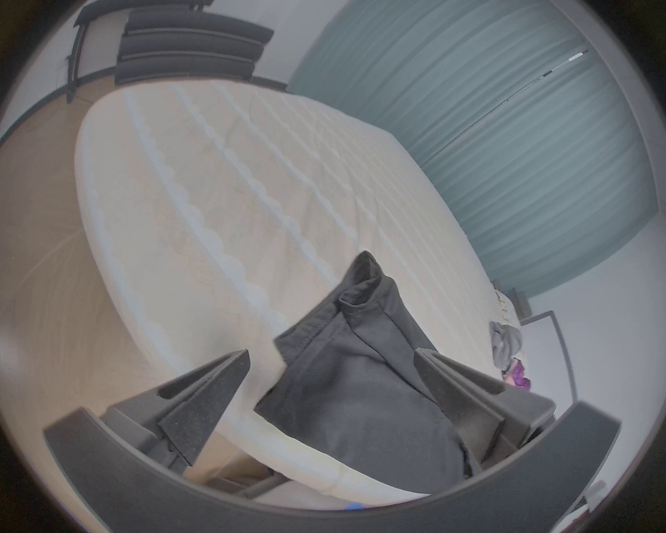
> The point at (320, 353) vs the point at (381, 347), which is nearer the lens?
point at (320, 353)
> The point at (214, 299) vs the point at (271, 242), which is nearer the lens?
point at (214, 299)
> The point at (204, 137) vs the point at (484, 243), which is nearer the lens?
point at (204, 137)
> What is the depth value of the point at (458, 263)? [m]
0.576
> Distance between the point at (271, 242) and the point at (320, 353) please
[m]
0.110
